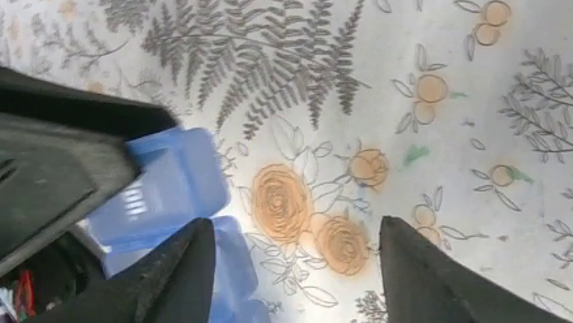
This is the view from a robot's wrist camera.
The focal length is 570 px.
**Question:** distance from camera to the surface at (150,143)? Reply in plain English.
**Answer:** Estimated at 15.8 cm.

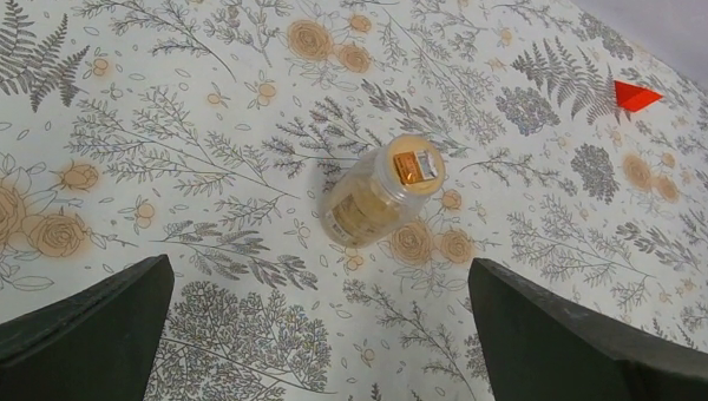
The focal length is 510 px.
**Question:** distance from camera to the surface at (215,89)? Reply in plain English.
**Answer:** Estimated at 36.6 cm.

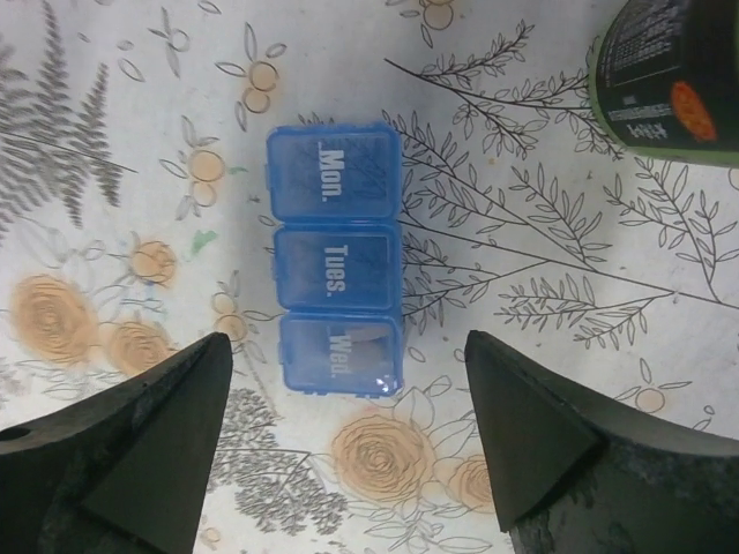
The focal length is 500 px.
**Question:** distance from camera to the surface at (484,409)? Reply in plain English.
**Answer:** Estimated at 13.3 cm.

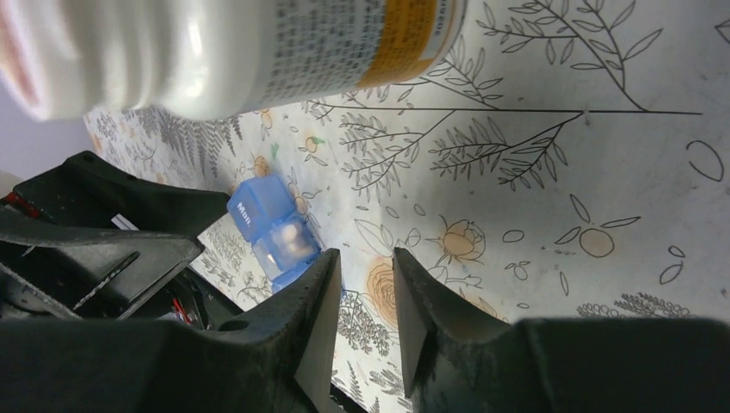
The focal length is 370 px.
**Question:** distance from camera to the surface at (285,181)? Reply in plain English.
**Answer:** Estimated at 21.9 cm.

